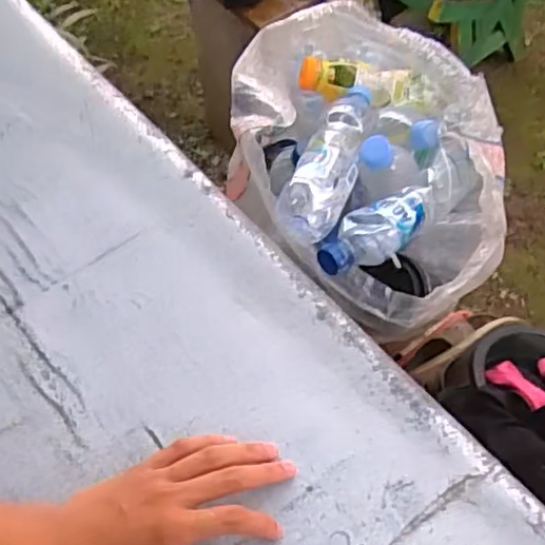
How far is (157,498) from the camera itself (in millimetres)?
443

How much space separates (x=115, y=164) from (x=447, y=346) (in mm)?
625

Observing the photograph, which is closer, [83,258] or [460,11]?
[83,258]

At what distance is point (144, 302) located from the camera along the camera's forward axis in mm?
568

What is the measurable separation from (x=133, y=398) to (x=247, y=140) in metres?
0.34

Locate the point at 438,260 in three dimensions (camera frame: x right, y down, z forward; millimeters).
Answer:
(200, -14, 808)

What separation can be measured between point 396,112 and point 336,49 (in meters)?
0.12

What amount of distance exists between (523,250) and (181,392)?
138.0 cm

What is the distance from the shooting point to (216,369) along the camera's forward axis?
21.18 inches

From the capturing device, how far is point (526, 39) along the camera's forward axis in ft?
7.42

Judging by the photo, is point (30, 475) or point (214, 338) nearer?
point (30, 475)

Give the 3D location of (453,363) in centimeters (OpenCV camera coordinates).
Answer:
(27.1, 13.6, 99.7)

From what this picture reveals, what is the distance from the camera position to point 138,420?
1.695 feet

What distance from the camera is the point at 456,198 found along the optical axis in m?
0.77

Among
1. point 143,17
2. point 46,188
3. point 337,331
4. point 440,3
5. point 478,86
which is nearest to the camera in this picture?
point 337,331

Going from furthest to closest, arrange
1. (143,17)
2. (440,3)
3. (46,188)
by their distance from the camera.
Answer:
(143,17) > (440,3) > (46,188)

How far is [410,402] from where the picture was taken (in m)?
0.51

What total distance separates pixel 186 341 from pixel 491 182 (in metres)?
0.37

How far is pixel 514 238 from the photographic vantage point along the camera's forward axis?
1709 mm

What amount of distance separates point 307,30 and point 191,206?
32.4 centimetres

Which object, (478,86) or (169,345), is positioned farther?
(478,86)

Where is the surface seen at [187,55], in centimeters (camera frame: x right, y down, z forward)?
(-25.9, -65.9, 203.3)

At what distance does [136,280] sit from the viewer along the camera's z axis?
575 millimetres
